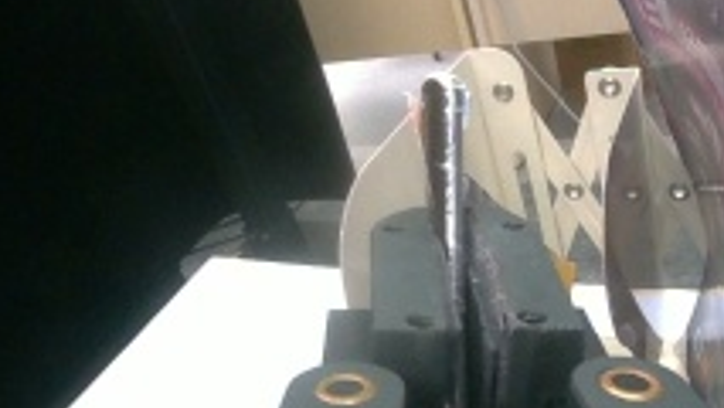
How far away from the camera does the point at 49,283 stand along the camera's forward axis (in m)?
1.348

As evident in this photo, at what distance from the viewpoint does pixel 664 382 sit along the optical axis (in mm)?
72

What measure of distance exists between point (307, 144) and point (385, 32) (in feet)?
1.214

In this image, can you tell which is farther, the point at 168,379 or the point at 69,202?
the point at 69,202

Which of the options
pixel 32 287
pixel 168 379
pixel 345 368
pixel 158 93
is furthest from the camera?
pixel 158 93

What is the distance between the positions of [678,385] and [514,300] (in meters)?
0.019

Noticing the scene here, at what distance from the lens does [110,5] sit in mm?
1427

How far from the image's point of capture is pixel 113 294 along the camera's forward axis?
1481mm

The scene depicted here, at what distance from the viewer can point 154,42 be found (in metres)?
1.481

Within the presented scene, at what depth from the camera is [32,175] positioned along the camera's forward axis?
131.4 cm

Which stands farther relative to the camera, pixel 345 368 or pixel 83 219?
pixel 83 219

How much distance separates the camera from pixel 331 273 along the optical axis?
52.7cm

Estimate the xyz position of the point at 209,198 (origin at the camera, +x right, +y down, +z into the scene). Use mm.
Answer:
(-345, -11, 1687)

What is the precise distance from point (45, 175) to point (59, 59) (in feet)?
0.688

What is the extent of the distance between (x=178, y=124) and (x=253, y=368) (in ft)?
3.941

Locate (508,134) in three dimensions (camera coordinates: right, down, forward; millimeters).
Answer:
(70, -33, 351)

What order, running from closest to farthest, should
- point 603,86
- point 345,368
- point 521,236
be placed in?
point 345,368, point 521,236, point 603,86

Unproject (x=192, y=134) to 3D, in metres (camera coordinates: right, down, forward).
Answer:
(-0.368, -0.151, 1.623)

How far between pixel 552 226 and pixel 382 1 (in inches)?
55.75

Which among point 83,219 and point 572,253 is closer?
point 572,253

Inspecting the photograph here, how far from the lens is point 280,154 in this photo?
162.3cm

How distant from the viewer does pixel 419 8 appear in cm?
167.7

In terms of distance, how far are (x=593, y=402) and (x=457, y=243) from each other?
0.040 m
